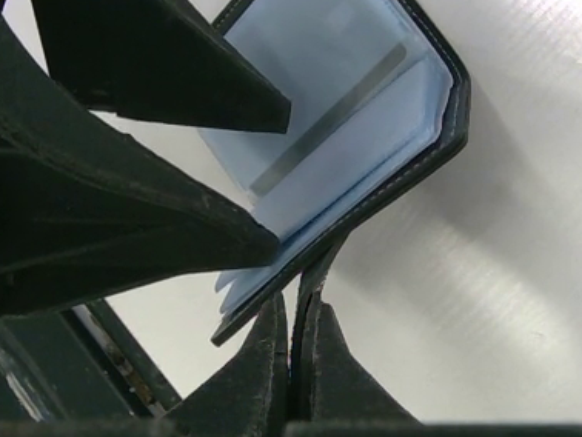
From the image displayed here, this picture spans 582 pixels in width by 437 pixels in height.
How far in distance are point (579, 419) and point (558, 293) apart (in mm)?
46

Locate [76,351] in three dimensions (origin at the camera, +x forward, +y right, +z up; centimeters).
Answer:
(33.8, -11.8, -7.4)

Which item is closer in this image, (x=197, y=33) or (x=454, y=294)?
(x=197, y=33)

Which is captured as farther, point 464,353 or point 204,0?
point 204,0

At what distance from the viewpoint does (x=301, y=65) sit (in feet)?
0.756

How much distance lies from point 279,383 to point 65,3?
0.437 ft

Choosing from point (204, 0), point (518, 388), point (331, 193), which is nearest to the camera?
point (331, 193)

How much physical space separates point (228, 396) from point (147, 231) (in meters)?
0.079

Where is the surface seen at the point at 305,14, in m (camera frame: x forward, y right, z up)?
(0.227, 0.006, 0.076)

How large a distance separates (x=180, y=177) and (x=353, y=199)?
0.046m

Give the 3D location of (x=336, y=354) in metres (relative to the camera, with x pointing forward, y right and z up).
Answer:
(0.104, 0.008, -0.024)

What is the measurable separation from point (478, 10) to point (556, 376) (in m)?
0.129

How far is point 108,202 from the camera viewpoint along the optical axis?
0.147 meters

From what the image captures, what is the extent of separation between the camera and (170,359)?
0.991ft

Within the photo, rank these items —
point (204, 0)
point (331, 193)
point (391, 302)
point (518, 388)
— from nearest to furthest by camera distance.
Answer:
point (331, 193) → point (518, 388) → point (391, 302) → point (204, 0)

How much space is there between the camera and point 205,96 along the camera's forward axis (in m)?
0.203

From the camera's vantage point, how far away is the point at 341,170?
0.619 ft

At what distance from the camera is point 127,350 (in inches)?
12.55

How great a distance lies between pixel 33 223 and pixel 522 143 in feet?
0.499

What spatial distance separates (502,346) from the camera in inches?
8.40

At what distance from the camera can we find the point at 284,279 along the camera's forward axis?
17.4cm

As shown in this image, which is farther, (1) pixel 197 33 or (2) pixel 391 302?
(2) pixel 391 302

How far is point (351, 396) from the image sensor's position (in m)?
0.086
